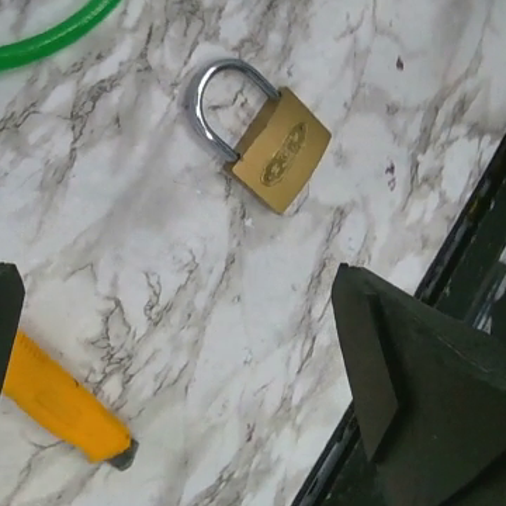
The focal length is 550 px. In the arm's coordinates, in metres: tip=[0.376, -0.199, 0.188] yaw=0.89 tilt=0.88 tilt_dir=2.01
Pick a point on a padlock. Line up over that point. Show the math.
Padlock: pixel (276, 156)
Spot straight below the gripper: (40, 214)
Gap right in the picture: about 0.144 m
Gap up in the picture: about 0.030 m
Picture right, in the arm's axes = (cos(yaw), sin(yaw)) = (cos(0.89), sin(0.89)) = (0.629, 0.777)
Picture up, in the arm's axes = (-sin(yaw), cos(yaw)) = (-0.777, 0.629)
Move = gap right * picture right + gap up * picture up = 0.144 * (0.629, 0.777) + 0.030 * (-0.777, 0.629) = (0.067, 0.131) m
Goal = tip + move = (0.376, -0.199) + (0.067, 0.131) = (0.443, -0.068) m
Distance to move = sqrt(0.067^2 + 0.131^2) = 0.147 m
Lined up before the move (within 0.02 m)? 0.147 >= 0.02, so no
